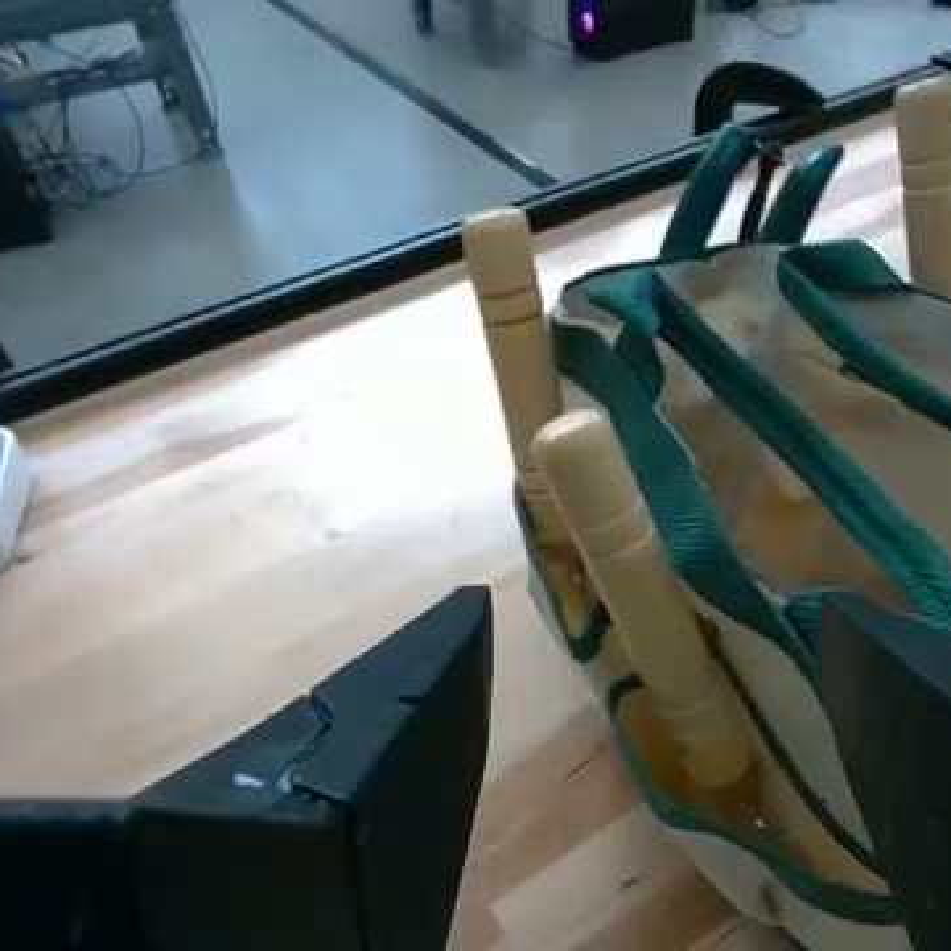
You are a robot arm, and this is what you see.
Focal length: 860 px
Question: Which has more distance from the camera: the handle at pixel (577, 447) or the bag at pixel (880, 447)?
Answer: the bag

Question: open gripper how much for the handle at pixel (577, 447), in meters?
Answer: approximately 0.017 m

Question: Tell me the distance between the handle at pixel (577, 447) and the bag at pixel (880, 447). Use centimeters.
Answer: approximately 9.2 cm

